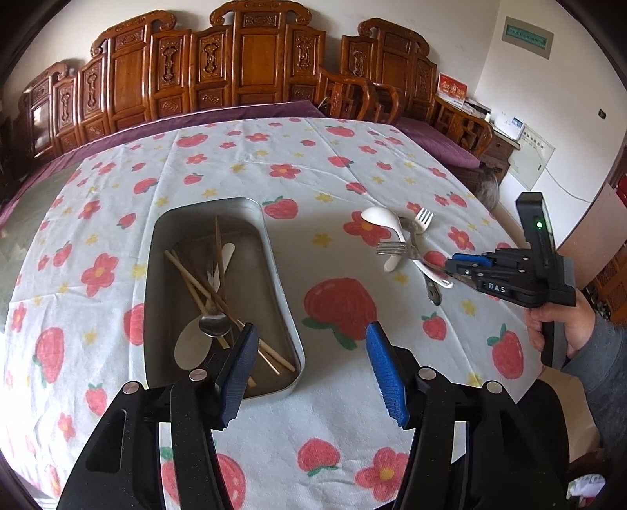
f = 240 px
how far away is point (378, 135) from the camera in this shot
0.597 meters
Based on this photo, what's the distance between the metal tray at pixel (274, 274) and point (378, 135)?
0.584 meters
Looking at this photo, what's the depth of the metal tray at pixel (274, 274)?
0.212 meters
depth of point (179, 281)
0.240 meters
